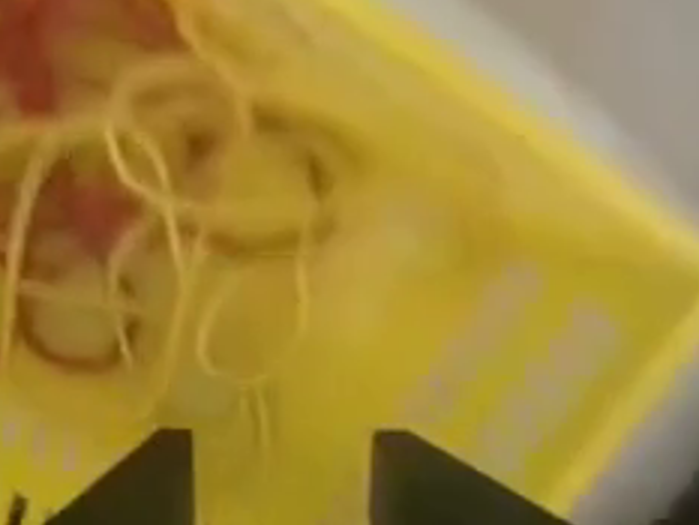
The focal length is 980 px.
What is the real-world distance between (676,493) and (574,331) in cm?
8.5

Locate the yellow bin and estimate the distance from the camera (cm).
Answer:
(490,397), 19.5 cm

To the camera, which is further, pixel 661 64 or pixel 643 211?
pixel 661 64

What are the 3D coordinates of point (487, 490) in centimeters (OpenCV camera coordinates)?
(1.2, 2.1, 9.0)

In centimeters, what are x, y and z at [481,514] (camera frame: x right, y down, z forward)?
(1.1, 2.1, 8.4)

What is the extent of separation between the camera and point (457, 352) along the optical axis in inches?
8.13

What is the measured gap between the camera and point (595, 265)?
19.1 centimetres

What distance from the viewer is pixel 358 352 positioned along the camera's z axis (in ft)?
0.711

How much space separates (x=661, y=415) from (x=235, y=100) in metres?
0.126

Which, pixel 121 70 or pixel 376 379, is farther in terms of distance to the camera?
pixel 376 379

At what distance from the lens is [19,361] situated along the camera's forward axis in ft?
0.663

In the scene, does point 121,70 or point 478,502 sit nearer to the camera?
point 478,502

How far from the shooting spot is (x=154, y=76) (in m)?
0.193

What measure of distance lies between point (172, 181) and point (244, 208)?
1.6 centimetres

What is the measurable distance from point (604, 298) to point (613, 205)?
2.1 centimetres

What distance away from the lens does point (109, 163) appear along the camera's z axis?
0.639ft

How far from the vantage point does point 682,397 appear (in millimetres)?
242

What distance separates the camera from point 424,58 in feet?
0.488
